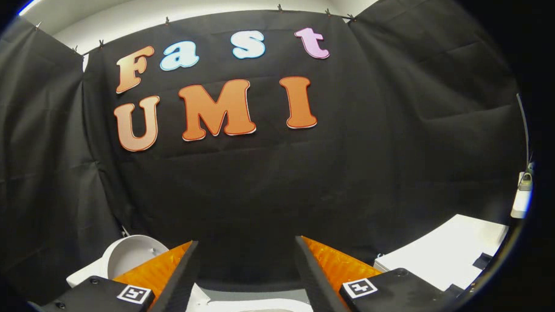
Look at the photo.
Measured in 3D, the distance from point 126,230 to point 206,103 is 101.3cm.
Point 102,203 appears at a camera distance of 78.9cm.
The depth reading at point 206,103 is 98.1cm.
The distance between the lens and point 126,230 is 87.9cm.
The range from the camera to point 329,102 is 106.3cm.
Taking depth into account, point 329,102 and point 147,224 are 136.0cm apart.
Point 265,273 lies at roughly 99.6cm from the camera.
